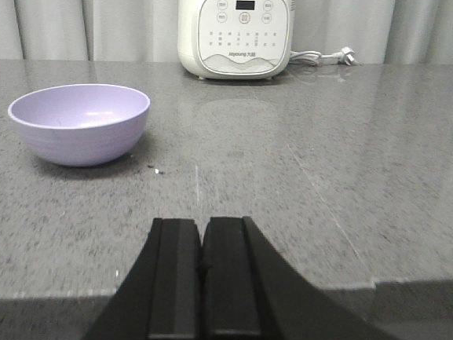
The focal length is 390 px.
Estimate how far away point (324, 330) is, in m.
0.065
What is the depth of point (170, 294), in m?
0.080
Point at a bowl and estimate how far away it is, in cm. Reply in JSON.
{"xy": [74, 114], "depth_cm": 44.5}
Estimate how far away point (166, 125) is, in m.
0.502
